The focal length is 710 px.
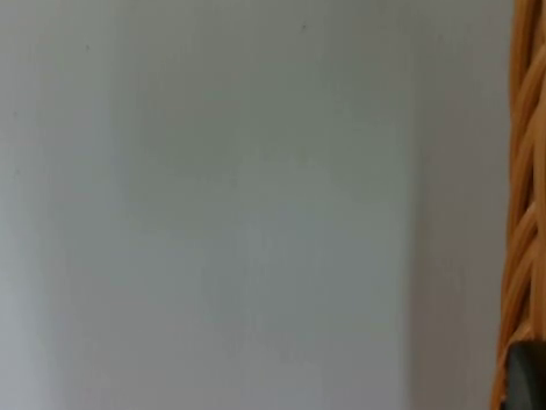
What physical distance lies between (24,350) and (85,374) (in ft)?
0.06

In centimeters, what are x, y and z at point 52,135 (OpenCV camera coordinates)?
(-5.4, -1.7, 17.8)

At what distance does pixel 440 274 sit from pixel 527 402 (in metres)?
0.12

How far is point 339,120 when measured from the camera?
8.22 inches

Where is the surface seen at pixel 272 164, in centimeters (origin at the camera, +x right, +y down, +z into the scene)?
(0.0, -1.2, 20.4)

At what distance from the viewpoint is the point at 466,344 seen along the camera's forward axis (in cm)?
25.4

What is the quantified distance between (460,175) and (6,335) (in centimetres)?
14.4

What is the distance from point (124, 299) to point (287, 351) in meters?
0.06

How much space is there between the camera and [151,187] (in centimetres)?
19.2

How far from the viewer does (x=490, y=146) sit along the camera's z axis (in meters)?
0.23

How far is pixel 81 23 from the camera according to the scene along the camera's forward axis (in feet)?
0.57

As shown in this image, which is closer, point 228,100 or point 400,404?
point 228,100

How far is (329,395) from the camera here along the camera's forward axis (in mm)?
234

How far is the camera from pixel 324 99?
20.5 centimetres

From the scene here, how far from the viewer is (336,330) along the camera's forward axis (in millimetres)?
229

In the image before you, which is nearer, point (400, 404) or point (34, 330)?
point (34, 330)

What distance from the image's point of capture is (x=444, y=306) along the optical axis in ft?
0.80

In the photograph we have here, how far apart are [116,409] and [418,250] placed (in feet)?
0.35

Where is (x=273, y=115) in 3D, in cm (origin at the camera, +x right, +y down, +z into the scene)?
(0.0, -2.5, 20.0)

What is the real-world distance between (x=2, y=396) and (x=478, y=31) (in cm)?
17.2
